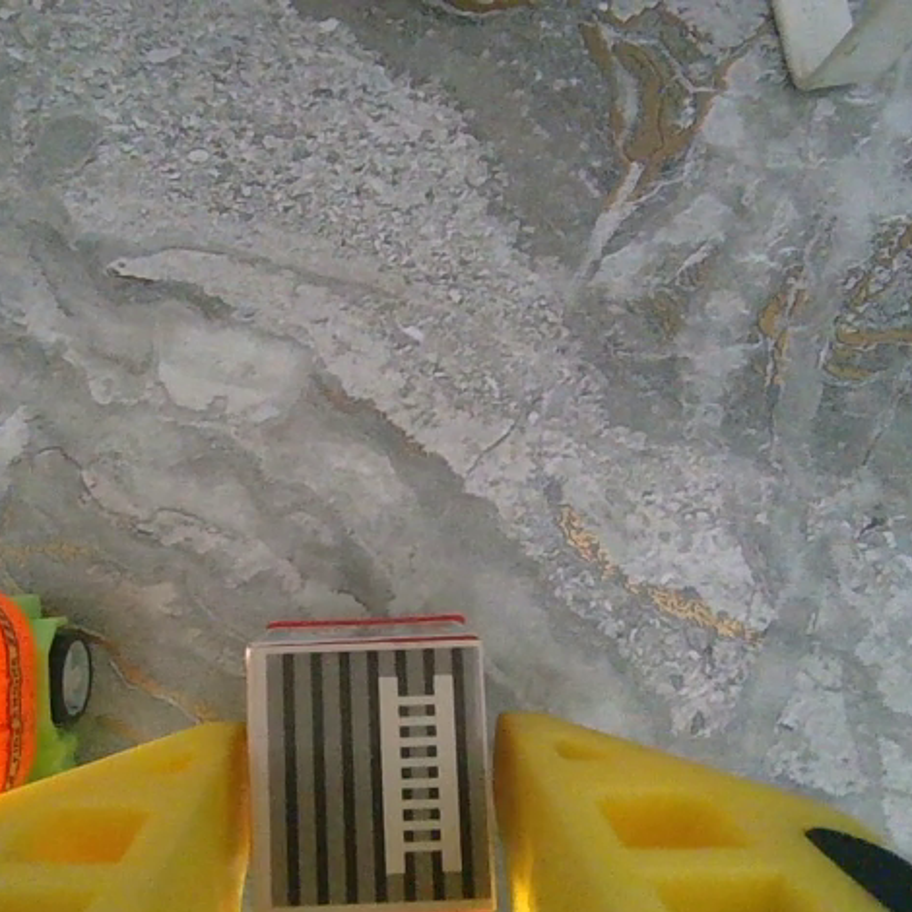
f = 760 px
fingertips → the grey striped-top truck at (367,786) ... 1 centimetre
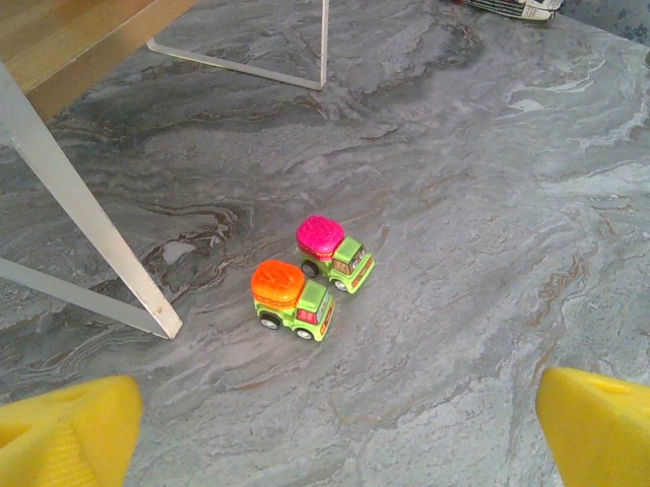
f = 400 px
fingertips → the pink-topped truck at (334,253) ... 16 centimetres
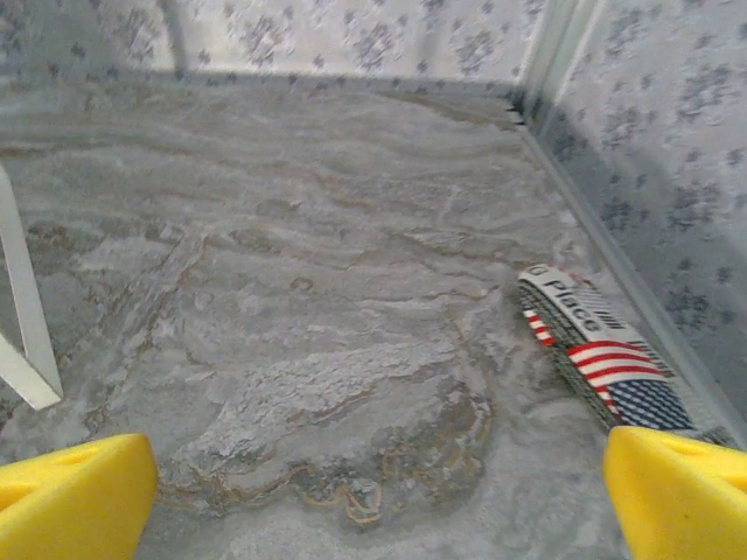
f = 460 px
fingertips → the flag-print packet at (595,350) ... 20 centimetres
